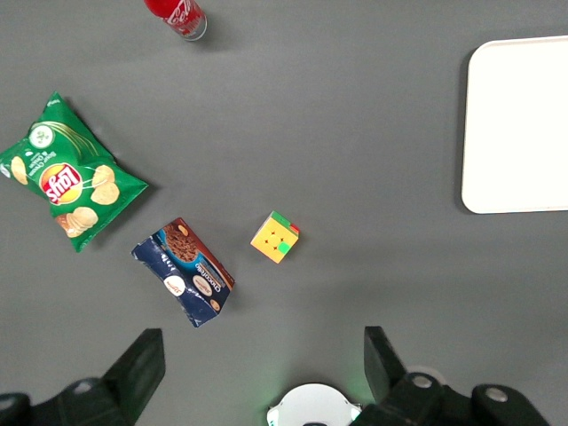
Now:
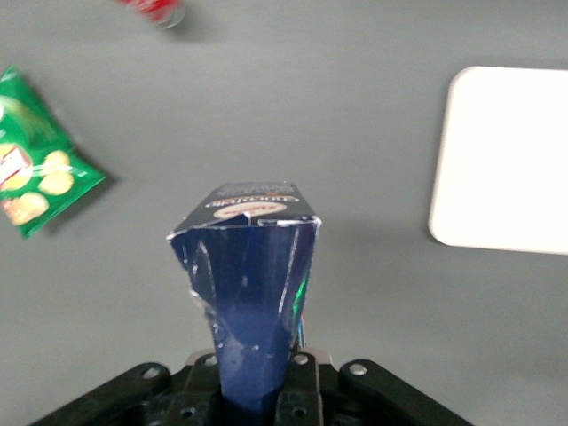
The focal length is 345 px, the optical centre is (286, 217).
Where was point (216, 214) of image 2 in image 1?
moved
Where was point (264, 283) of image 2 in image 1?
moved
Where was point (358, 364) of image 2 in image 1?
on the gripper
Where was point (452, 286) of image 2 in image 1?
out of view
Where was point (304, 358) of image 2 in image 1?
on the gripper
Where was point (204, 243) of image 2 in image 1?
moved
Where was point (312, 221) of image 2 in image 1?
moved
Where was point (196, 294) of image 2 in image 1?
moved
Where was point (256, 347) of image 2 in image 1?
moved
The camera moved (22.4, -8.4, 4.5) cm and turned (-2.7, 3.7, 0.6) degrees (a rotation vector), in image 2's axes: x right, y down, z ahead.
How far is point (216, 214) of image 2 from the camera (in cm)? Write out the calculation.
Match in image 1: it moved, so can't triangulate
Depth by eye ≈ 10.6 cm
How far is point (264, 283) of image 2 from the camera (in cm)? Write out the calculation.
Match in image 1: it moved, so can't triangulate
Depth by eye ≈ 9.6 cm
